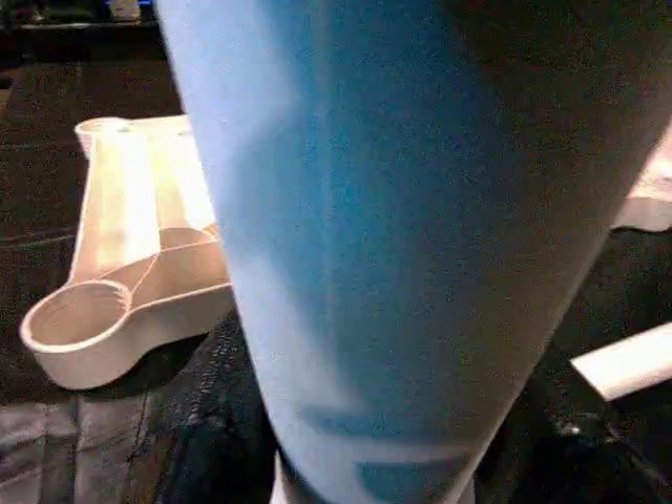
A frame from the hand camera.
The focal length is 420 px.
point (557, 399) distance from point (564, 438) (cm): 0.6
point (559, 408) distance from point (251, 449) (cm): 5.1
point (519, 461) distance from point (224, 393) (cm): 5.1
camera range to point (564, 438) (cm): 6.2
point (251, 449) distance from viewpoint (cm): 6.9
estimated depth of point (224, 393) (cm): 6.8
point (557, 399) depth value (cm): 6.7
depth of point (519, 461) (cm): 7.0
